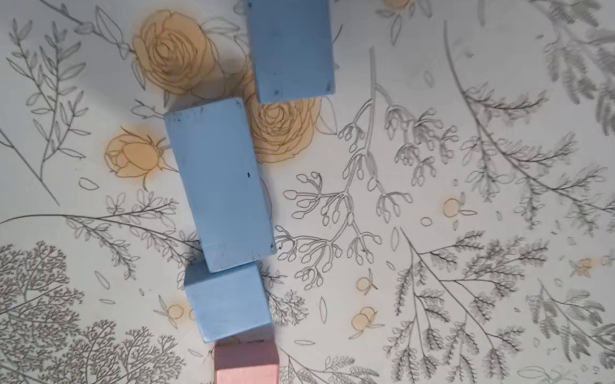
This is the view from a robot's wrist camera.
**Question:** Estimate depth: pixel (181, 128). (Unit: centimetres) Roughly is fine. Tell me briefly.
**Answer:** The camera depth at pixel (181, 128) is 12 cm.

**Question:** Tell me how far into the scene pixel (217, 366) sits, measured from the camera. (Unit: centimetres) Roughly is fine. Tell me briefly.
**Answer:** The range from the camera to pixel (217, 366) is 16 cm.

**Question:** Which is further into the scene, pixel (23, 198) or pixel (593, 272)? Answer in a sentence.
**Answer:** Of pixel (23, 198) and pixel (593, 272), the one with the larger depth is pixel (593, 272).

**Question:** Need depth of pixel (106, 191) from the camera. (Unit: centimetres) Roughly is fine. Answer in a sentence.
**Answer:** In this image, the depth of pixel (106, 191) is roughly 14 cm.

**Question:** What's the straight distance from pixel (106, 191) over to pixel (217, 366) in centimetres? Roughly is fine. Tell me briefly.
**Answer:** The straight-line distance between pixel (106, 191) and pixel (217, 366) is 8 cm.

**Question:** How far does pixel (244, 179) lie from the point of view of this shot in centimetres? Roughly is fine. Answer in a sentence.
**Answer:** In this image, the depth of pixel (244, 179) is roughly 14 cm.

